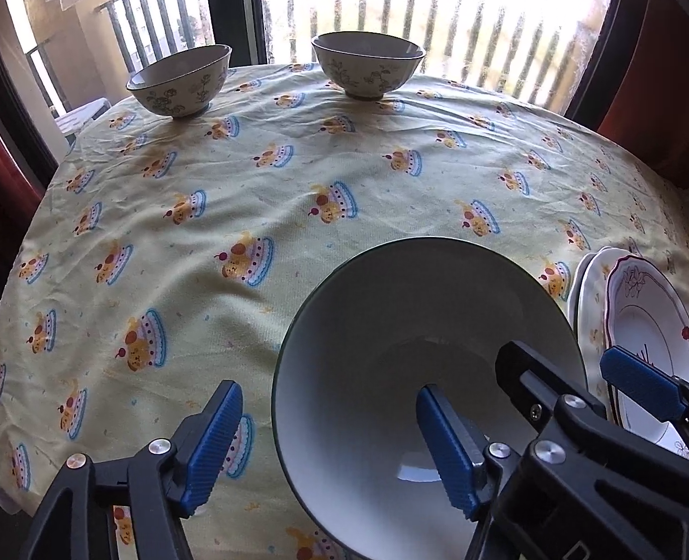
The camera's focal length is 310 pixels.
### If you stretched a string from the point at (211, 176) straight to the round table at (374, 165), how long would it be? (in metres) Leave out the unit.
0.140

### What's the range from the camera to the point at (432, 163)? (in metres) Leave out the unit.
0.265

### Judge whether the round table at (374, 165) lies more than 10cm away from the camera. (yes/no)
yes

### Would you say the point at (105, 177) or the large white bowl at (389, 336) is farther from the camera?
point at (105, 177)

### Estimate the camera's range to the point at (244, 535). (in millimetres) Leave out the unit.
115

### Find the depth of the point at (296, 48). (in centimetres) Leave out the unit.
159.0

